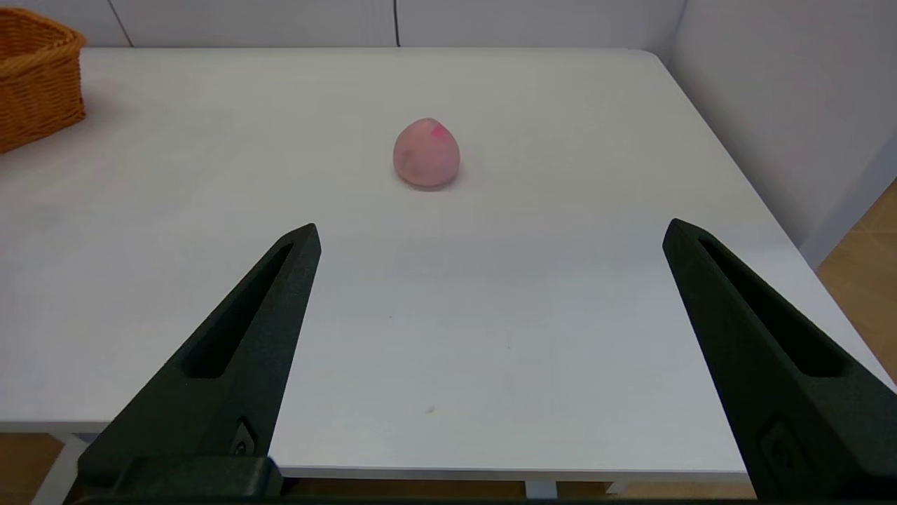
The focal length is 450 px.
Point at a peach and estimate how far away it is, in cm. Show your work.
Pixel: (426, 153)
Edge pixels: (426, 118), (426, 191)
Span in the image = 191 - 118 = 73 px
True span ≈ 6.6 cm
Distance = focal length × true span / span in the image = 450 × 6.6 / 73 = 40.7 cm
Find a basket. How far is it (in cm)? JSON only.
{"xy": [36, 78], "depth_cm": 44.9}
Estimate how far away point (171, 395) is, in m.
0.071
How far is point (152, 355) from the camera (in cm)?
28.4
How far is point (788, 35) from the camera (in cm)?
40.6
